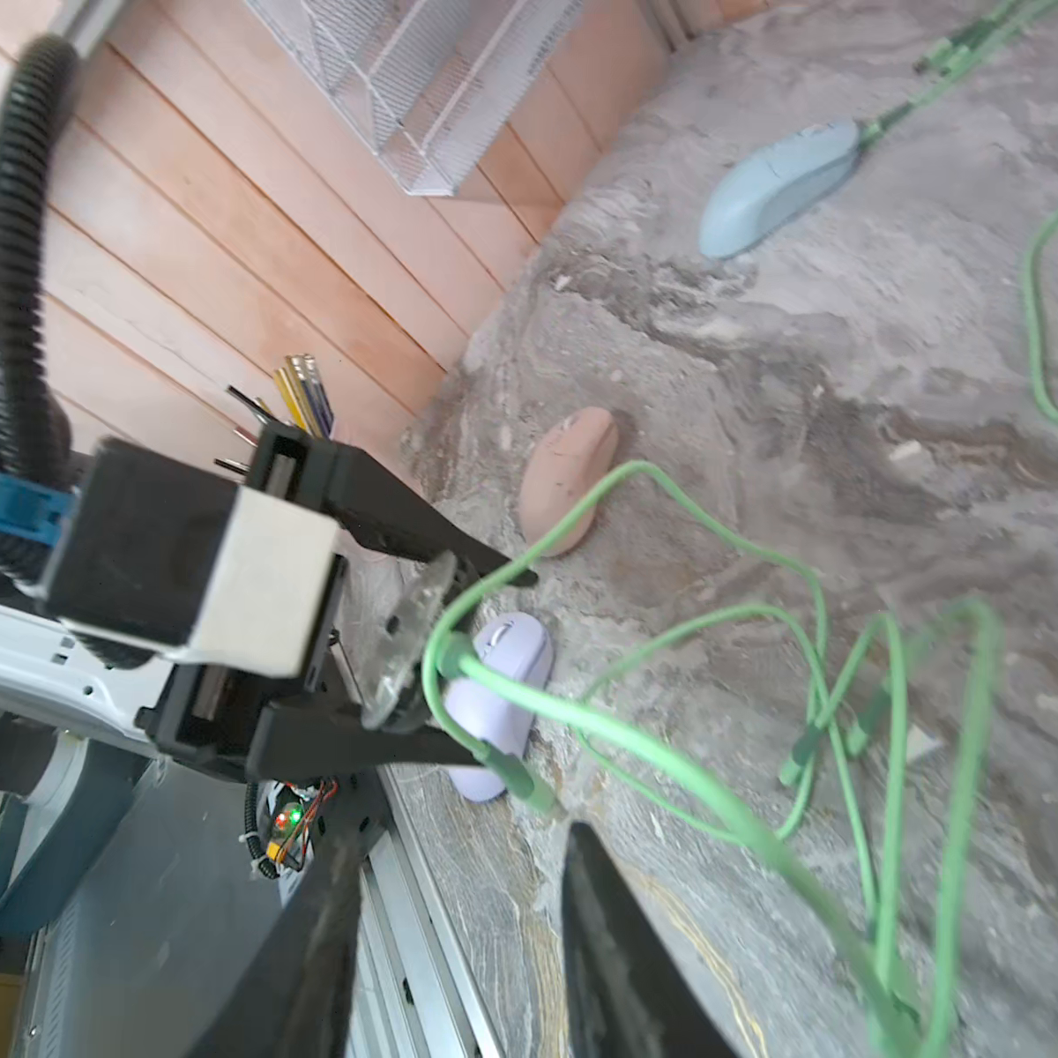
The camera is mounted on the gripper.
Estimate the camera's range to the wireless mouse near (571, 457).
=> 40.8 cm.
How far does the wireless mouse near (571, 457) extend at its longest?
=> 9.2 cm.
